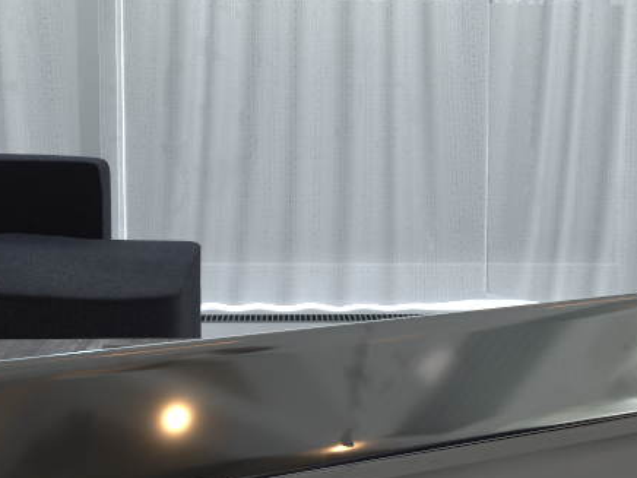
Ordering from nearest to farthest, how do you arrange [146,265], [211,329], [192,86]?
[146,265], [211,329], [192,86]

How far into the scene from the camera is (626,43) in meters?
3.97

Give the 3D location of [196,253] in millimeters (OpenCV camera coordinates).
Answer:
(-298, 36, 3189)

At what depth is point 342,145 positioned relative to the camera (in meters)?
3.96

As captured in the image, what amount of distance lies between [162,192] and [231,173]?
0.22m

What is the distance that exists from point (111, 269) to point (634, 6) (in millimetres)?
1981

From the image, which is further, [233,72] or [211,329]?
[233,72]

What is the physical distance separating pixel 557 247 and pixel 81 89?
1578 mm

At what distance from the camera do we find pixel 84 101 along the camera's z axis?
4.11 meters

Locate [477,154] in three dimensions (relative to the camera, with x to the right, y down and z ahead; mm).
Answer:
(495, -265, 4008)

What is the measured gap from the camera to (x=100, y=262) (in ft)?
9.59

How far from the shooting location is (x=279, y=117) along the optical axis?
13.1 feet

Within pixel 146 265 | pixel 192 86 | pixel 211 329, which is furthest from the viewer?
pixel 192 86

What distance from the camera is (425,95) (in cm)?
394

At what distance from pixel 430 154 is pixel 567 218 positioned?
1.63ft

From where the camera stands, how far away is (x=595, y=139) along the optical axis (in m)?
4.01

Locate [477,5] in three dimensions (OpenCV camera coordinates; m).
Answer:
(0.49, -0.72, 3.95)

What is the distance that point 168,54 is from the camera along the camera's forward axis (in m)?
3.91

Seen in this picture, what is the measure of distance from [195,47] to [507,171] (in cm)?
104

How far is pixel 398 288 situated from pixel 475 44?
796 millimetres

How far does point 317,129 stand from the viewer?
402 cm

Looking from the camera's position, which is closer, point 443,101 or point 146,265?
point 146,265
